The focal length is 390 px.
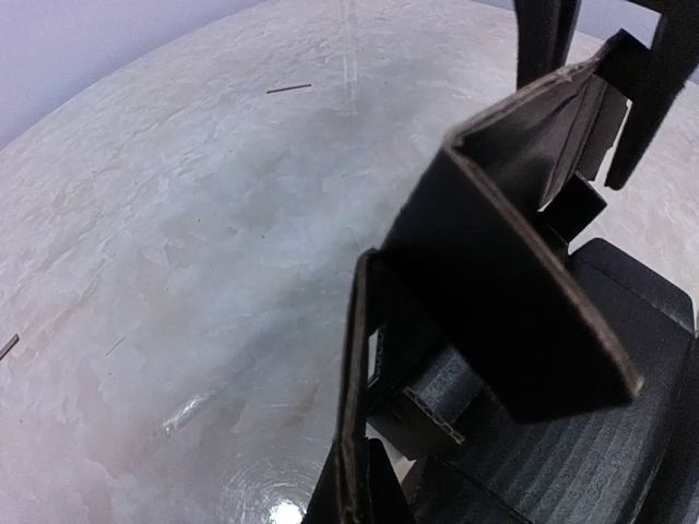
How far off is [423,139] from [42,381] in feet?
0.81

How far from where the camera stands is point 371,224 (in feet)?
0.60

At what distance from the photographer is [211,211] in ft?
0.64

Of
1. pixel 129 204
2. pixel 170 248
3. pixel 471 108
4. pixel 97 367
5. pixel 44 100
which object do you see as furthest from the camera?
pixel 44 100

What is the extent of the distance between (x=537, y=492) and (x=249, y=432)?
101mm

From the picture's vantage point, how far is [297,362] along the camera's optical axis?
14.1cm

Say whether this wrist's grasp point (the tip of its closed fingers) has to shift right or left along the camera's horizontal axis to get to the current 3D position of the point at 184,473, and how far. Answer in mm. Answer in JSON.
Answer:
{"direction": "left", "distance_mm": 60}

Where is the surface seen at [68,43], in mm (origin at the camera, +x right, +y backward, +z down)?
(-334, -318, -260)

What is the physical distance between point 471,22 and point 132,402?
48.4 cm

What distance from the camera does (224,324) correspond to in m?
0.15

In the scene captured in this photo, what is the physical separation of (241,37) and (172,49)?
9.4cm

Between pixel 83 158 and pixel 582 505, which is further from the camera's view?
pixel 83 158

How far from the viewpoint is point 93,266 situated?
6.98 inches

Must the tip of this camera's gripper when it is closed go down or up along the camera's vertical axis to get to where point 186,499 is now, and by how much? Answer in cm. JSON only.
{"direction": "down", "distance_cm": 3.1}

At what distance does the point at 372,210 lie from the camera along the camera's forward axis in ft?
0.62

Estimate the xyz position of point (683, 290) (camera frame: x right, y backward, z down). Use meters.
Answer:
(0.165, -0.142, 0.014)

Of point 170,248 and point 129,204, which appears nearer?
point 170,248

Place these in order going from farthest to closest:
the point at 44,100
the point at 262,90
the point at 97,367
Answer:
the point at 44,100 → the point at 262,90 → the point at 97,367

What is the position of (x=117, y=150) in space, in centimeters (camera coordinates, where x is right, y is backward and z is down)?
(-17.8, -24.9, -8.6)

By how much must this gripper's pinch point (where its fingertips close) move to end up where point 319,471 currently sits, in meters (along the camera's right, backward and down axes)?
(-0.012, -0.021, 0.018)

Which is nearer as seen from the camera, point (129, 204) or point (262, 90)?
point (129, 204)

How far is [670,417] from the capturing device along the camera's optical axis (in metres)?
0.10

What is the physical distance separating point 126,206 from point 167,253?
0.06 meters

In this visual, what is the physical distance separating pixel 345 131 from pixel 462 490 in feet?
0.67

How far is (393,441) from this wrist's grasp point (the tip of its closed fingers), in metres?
0.03

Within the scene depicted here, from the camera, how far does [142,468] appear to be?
4.50 inches

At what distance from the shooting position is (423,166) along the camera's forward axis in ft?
0.68
